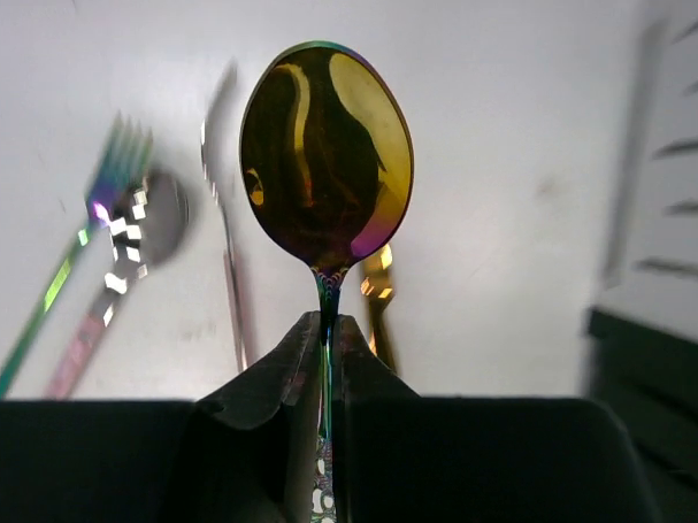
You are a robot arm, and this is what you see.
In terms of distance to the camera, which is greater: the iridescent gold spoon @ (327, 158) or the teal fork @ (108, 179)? teal fork
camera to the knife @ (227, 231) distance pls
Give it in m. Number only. 0.275
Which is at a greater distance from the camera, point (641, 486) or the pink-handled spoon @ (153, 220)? pink-handled spoon @ (153, 220)
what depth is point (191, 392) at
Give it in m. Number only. 0.279
